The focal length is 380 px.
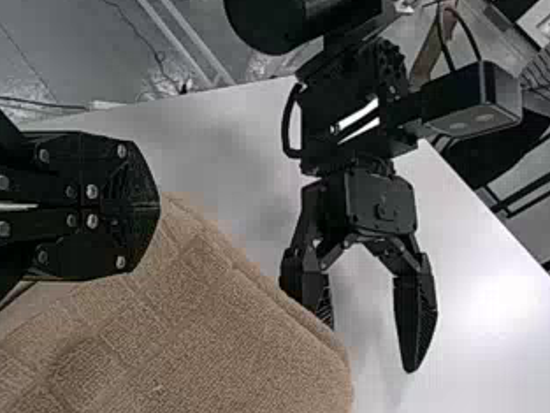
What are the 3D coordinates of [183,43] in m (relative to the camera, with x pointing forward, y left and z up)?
(1.783, 0.426, 0.764)

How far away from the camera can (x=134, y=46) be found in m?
1.605

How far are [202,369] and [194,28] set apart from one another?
1898 millimetres

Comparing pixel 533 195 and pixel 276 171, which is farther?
pixel 533 195

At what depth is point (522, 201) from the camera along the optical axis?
114.28 inches

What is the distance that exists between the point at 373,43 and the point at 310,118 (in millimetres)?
83

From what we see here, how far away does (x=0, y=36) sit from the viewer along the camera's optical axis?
130.9 centimetres

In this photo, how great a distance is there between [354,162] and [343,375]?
147 millimetres

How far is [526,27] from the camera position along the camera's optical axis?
16.358 ft

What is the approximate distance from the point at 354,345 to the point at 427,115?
0.202 meters

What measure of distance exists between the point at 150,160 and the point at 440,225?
38.4 cm

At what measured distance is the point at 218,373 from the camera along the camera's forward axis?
0.222m

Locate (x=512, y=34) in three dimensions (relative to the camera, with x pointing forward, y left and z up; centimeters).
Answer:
(504.7, -323.7, 235.3)

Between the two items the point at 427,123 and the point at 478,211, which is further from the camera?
the point at 478,211

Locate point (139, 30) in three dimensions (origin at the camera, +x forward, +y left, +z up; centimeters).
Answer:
(167.9, 59.3, 77.2)

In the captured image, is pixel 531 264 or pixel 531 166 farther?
pixel 531 166

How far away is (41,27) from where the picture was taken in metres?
1.414

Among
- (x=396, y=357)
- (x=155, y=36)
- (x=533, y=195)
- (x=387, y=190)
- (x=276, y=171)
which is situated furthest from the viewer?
(x=533, y=195)

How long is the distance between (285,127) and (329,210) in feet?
0.357

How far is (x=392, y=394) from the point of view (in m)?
0.321

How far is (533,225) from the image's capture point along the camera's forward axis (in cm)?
277.8

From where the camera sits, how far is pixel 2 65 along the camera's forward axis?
1.247 m

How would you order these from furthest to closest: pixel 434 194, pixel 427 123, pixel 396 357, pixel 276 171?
pixel 434 194
pixel 276 171
pixel 396 357
pixel 427 123
